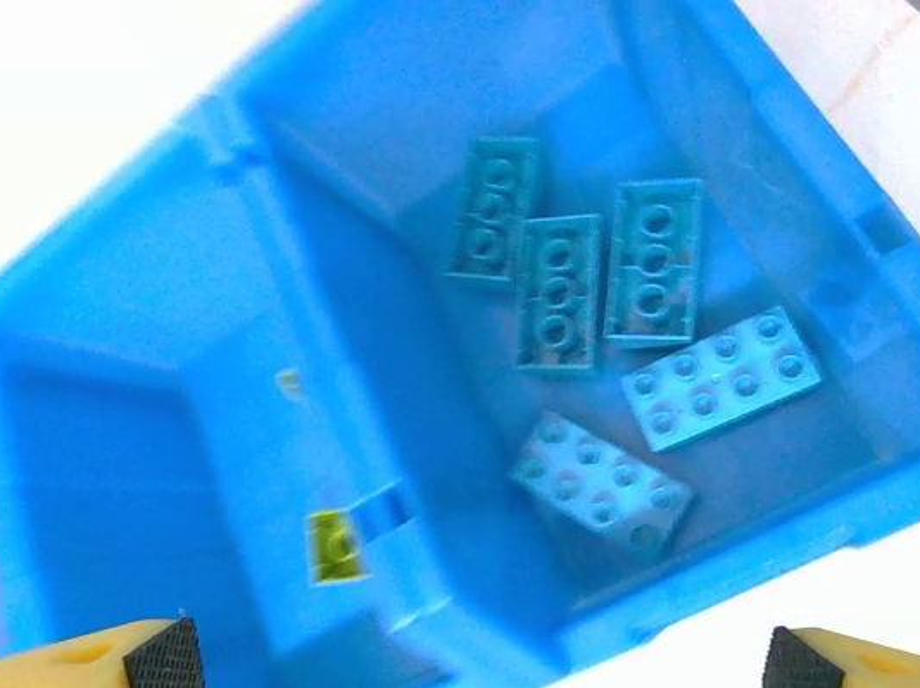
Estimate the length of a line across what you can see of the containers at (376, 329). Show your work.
True span: about 23.9 cm
Edges: (251, 56), (542, 687)
Apparent span = sqrt((542 - 251)^2 + (687 - 56)^2) = 695 px
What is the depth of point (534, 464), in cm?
28.0
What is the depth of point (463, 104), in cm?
28.2
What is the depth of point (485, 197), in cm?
29.5
